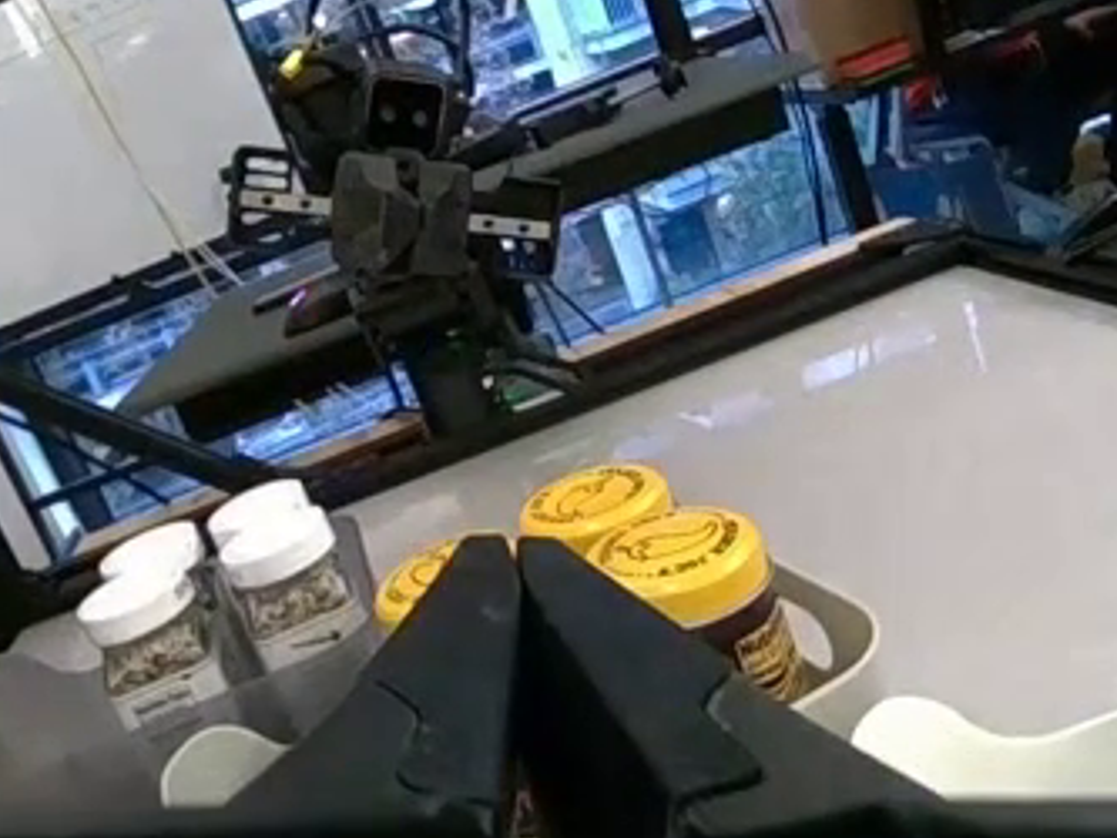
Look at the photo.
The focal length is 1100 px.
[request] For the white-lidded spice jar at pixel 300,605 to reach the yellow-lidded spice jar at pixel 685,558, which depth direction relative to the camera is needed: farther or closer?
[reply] closer
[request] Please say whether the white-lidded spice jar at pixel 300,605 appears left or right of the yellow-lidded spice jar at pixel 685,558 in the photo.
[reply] left
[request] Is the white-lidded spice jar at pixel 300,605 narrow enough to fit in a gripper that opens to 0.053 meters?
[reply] yes
